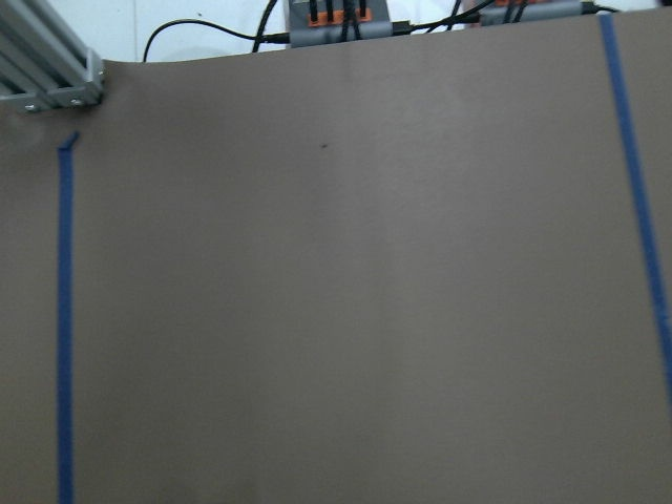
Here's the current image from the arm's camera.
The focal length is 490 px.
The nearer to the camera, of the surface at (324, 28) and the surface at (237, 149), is the surface at (237, 149).
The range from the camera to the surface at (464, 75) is thirty-six centimetres.
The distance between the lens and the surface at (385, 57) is thirty-six centimetres.
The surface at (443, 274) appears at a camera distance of thirty-three centimetres.
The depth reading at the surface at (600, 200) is thirty-four centimetres.
